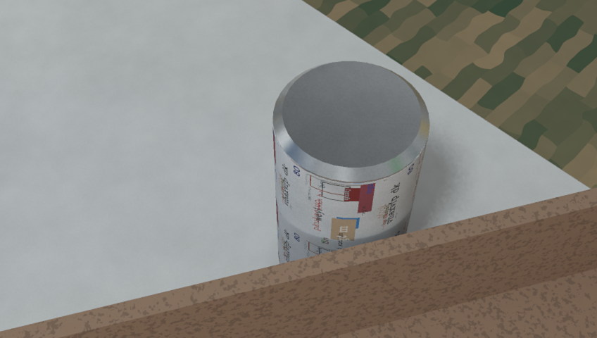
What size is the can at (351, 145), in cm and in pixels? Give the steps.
Actual span ≈ 8.1 cm
Endpoints: (348, 61), (356, 245)
Span in pixels = √((356 − 348)² + (245 − 61)²) = 184 px
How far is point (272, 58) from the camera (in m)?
0.498
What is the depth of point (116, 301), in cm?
39.4
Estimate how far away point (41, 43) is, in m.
0.507
